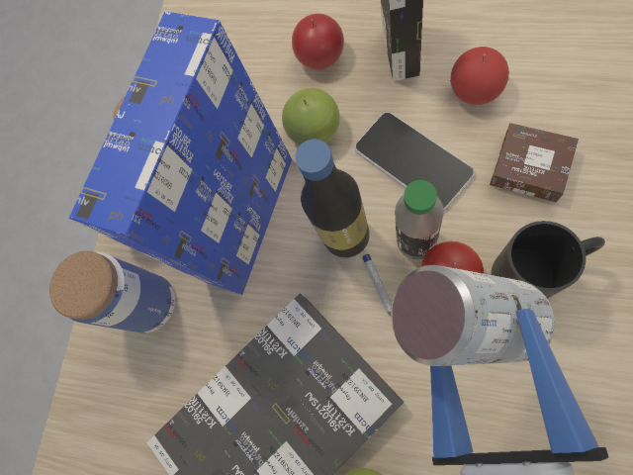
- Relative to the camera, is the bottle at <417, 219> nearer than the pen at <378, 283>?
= yes
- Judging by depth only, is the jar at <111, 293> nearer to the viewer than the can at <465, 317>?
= no
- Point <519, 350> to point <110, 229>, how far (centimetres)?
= 31.4
